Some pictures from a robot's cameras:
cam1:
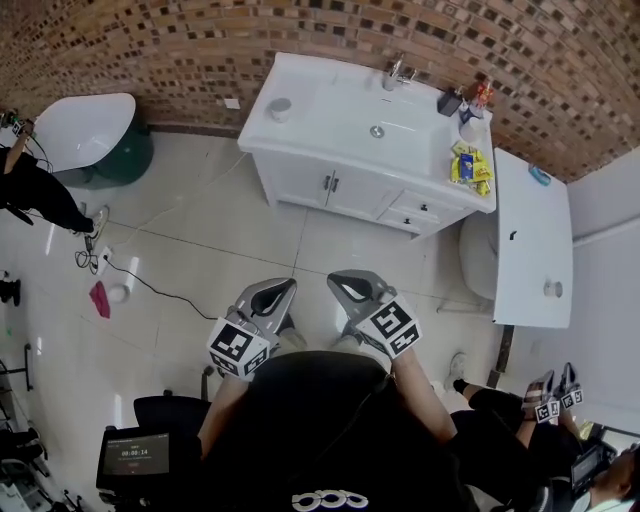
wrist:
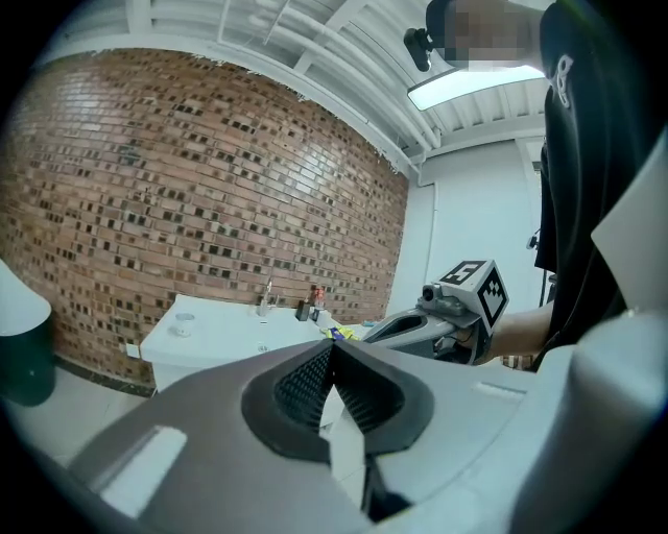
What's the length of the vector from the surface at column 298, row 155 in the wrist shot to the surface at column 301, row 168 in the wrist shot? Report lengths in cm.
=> 9.9
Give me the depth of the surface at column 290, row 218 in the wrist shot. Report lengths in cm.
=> 101.2
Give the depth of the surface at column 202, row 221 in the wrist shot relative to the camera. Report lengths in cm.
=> 70.7
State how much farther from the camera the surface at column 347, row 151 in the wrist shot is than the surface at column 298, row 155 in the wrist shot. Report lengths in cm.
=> 24.5
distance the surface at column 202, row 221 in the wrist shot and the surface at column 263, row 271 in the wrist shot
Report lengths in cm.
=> 46.8
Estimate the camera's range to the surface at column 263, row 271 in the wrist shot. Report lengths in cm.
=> 94.5
